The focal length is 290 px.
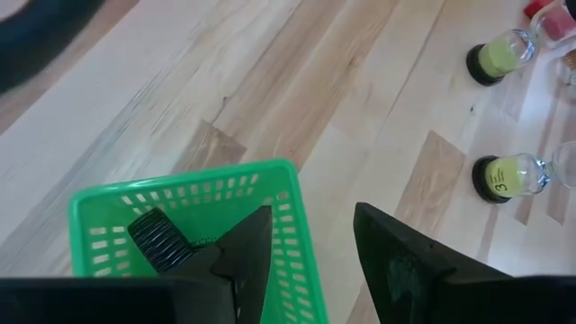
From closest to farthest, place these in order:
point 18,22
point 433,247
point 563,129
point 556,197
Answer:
point 433,247 → point 18,22 → point 556,197 → point 563,129

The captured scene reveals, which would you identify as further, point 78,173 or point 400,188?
point 400,188

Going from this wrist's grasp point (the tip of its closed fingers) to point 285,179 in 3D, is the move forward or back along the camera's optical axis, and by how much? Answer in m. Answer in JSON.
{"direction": "forward", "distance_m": 0.058}

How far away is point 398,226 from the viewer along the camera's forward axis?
8.5cm

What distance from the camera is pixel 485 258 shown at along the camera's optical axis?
0.261m

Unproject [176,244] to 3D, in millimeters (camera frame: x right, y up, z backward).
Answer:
(-58, -41, -148)

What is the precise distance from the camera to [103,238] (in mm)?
148

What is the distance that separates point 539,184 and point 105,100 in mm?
345

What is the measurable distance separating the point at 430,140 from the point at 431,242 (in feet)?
0.731

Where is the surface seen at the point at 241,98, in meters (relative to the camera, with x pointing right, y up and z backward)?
(-0.038, 0.052, -0.228)

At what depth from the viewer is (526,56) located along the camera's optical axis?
27.0 cm

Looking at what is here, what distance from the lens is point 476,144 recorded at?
0.286 m

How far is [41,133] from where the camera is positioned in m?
0.186

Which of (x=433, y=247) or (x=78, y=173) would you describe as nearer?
(x=433, y=247)

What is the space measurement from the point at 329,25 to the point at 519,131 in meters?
0.231

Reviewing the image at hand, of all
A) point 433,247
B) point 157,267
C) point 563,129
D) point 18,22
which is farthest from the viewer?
point 563,129

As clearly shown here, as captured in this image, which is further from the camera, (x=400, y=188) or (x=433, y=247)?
(x=400, y=188)

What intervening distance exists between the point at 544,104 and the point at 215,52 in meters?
0.362

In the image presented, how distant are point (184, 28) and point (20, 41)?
0.106 m

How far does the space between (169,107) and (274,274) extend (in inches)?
5.53

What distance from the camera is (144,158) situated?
199mm

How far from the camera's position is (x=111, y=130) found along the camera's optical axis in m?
0.197

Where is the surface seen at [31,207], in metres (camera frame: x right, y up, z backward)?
(-0.158, -0.026, -0.176)

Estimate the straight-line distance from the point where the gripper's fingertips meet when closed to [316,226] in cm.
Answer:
11.8

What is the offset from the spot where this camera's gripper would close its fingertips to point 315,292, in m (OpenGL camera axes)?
(0.004, -0.049, -0.046)

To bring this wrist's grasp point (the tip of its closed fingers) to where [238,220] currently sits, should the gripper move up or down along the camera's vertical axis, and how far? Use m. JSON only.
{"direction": "down", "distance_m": 0.021}

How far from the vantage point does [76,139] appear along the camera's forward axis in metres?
0.190
